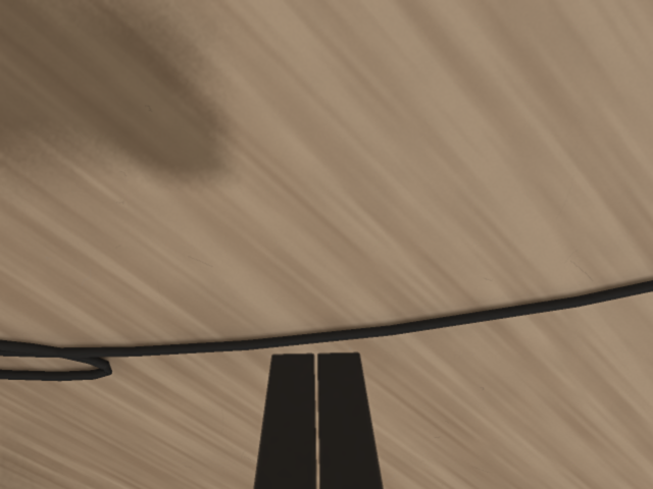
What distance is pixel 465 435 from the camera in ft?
0.809

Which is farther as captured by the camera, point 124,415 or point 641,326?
point 124,415

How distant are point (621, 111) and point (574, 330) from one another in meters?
0.082

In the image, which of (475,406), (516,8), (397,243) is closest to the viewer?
(516,8)

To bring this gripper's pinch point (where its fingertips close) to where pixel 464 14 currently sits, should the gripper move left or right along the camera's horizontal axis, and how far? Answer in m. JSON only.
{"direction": "right", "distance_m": 0.036}

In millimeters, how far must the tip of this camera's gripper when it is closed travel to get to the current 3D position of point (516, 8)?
102

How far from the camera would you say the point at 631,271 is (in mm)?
195

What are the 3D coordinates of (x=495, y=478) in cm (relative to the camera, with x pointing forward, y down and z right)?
(26.4, 10.2, 7.3)

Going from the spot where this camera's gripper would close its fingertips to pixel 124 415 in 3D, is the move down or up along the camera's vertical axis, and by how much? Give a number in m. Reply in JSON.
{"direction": "down", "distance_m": 0.039}

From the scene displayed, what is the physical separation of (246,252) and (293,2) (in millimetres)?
78

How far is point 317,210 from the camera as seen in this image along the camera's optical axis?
0.600 ft

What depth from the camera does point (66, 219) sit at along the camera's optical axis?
0.611 feet

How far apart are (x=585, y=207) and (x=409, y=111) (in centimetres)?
6.2

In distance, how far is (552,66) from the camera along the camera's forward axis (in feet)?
0.510

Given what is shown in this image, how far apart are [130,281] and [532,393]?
153 millimetres

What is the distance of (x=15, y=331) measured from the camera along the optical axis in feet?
0.706

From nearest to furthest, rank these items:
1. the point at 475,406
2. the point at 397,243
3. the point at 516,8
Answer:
the point at 516,8 < the point at 397,243 < the point at 475,406

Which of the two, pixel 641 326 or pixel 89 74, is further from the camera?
pixel 641 326

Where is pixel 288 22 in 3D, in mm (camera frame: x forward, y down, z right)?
(150, -55, -9)

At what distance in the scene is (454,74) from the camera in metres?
0.157

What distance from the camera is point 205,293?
0.203 m

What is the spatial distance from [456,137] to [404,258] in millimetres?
44

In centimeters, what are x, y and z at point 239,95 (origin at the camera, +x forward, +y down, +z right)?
(16.1, -4.0, -2.3)

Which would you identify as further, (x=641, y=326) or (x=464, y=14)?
(x=641, y=326)

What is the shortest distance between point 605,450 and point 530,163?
0.146 meters

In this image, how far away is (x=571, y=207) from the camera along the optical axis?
18.1cm

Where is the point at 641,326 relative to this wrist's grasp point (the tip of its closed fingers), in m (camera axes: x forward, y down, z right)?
(0.087, -0.001, 0.110)
